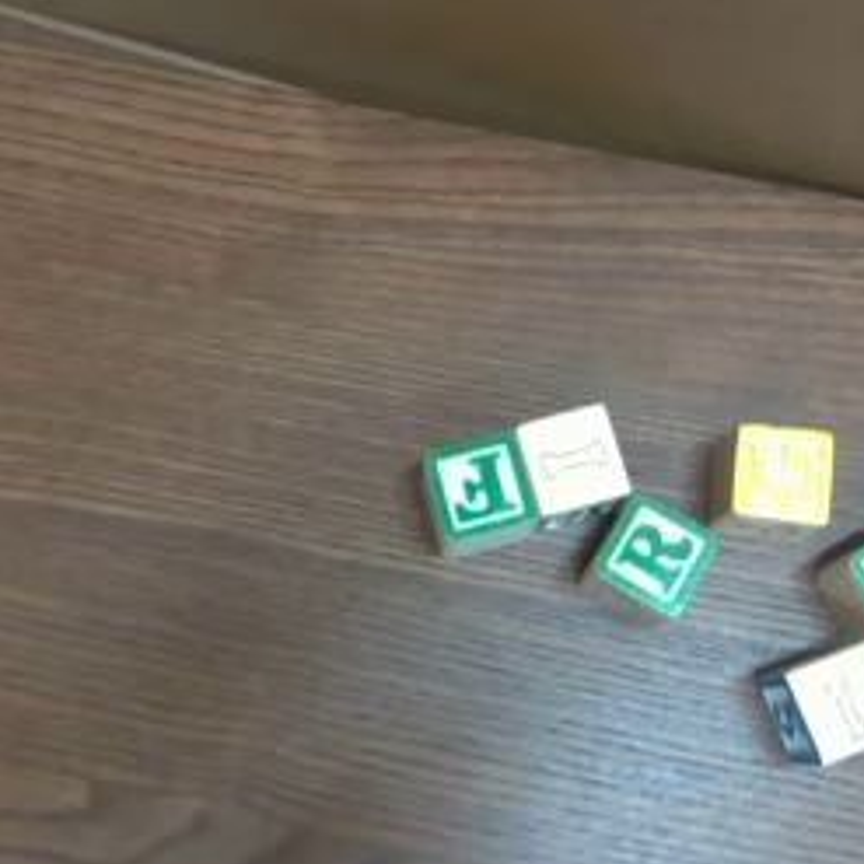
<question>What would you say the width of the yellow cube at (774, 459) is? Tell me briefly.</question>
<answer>Close to 35 millimetres.</answer>
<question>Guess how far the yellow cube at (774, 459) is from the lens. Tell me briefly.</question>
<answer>356 millimetres or so.</answer>
